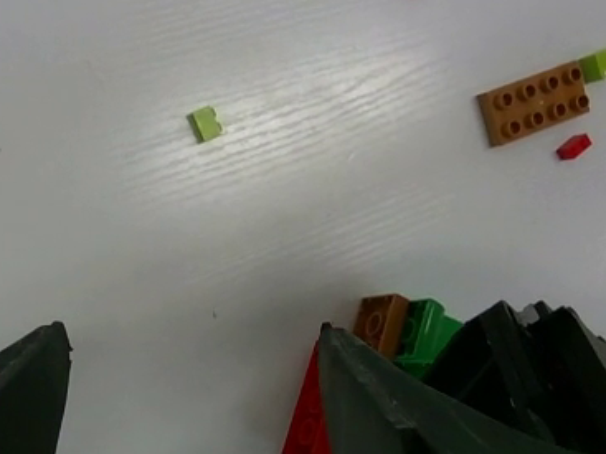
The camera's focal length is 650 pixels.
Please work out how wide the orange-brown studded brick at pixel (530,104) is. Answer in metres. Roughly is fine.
0.03
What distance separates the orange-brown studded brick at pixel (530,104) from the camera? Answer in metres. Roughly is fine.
0.37
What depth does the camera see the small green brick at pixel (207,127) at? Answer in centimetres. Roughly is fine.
33
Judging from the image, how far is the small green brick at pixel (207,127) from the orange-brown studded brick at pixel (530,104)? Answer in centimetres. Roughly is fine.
19
